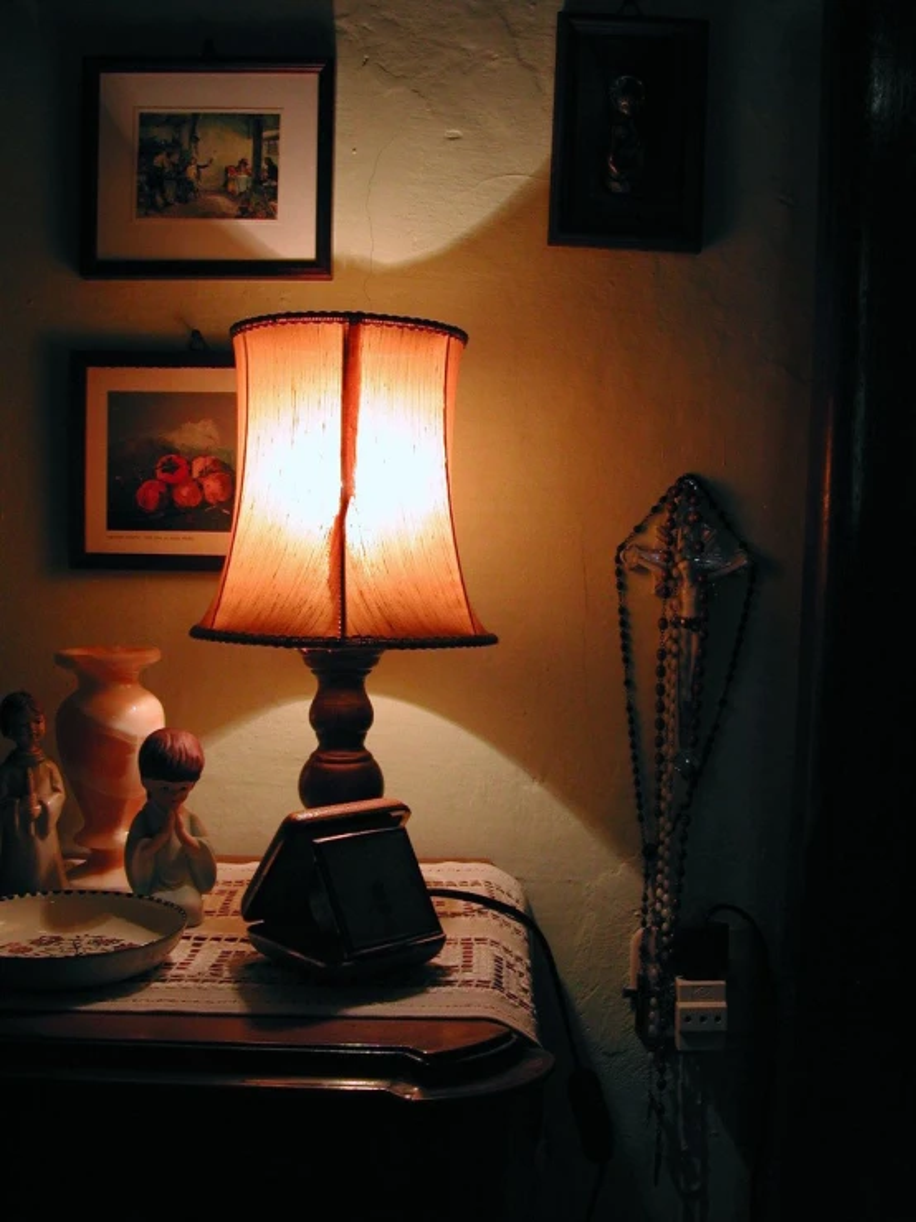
Guess how far the hanging chain at [675, 728] is from the lens. (in metres) Answer in JSON.
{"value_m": 1.37}
Guess how far the lampshade trim at [346, 640] is from the lens. (in metres) Answer in JSON.
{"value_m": 1.14}
Guess how far the framed picture at [205, 171] is from the lens. (in metres) Answer in JSON.
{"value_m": 1.38}
Guess how far the praying child figurine at [171, 825] is from the lens. (in metres) Answer in JSON.
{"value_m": 1.16}
Guess how far the surface at [882, 341] is from the lens. (in metres) Answer in JSON.
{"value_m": 1.28}
Guess how far the terracotta vase at [104, 751] is from the lens. (in metres) Answer in JSON.
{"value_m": 1.24}
